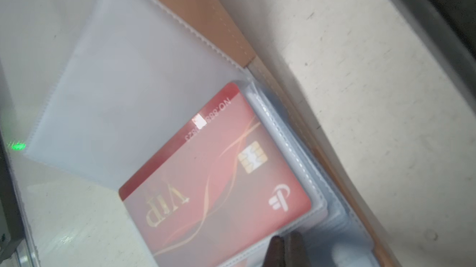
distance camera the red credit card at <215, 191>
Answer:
10.2 centimeters
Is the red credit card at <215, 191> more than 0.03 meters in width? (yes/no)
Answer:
yes
